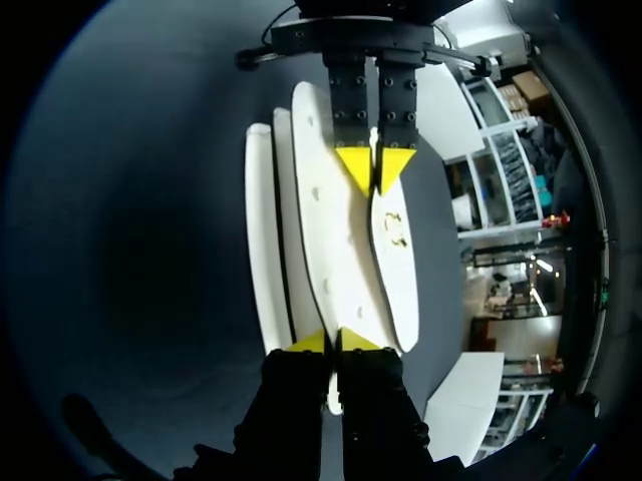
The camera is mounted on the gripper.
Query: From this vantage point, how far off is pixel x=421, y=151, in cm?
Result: ~40.4 cm.
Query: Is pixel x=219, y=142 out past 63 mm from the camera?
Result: Yes.
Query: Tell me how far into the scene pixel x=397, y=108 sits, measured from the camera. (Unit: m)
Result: ~0.101 m.
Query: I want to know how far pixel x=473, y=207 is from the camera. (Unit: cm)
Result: ~211.1 cm.
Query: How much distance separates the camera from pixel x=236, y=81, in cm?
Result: ~13.0 cm.
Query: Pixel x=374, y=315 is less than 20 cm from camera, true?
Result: Yes.
